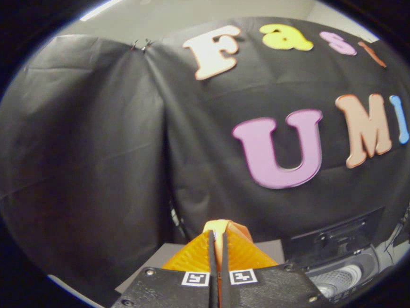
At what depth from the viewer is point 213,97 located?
526mm

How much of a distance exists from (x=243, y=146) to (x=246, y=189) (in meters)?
0.19

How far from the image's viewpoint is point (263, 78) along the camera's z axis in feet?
1.51

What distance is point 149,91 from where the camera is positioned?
0.55 meters

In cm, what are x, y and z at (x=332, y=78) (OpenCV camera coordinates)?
(47.0, -35.6, 36.3)

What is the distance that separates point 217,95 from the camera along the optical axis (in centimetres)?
52.1

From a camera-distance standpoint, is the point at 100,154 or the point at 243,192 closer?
the point at 100,154

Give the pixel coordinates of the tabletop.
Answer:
[171,254]

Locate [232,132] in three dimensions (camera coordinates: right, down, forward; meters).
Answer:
(0.095, -0.087, 0.526)

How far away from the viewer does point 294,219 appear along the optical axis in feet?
1.61

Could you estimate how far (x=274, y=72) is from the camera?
0.44 meters

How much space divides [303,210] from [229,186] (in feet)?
1.04

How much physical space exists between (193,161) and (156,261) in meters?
0.41

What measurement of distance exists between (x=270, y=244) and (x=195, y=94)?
2.011 feet

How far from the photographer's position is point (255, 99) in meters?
0.48

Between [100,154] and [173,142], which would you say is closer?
[100,154]

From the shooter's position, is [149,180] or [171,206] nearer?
[149,180]

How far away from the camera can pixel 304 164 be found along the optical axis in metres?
0.45
